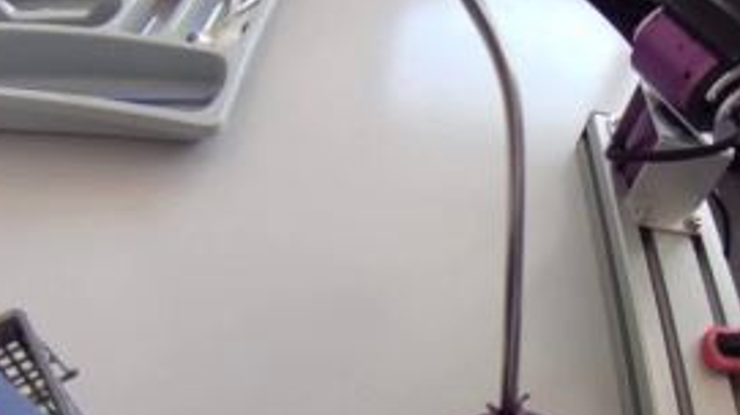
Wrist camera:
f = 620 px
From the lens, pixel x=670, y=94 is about 0.349m away.
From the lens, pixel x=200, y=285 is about 0.365m away.
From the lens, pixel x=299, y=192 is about 0.422m away.
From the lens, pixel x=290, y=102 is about 0.487m away.
